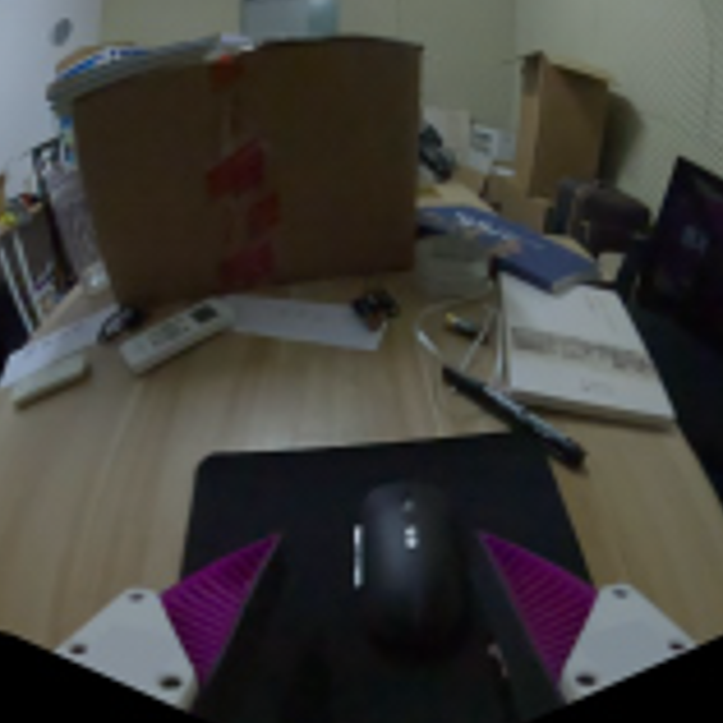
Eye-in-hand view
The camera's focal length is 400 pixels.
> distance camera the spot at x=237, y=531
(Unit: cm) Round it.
23
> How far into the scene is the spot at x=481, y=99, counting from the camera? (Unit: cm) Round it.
293
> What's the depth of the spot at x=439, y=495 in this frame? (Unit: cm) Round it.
22
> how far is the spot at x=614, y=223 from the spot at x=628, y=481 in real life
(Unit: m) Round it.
1.58
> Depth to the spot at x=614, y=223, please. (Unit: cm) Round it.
139
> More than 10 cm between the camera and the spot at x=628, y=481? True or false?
true
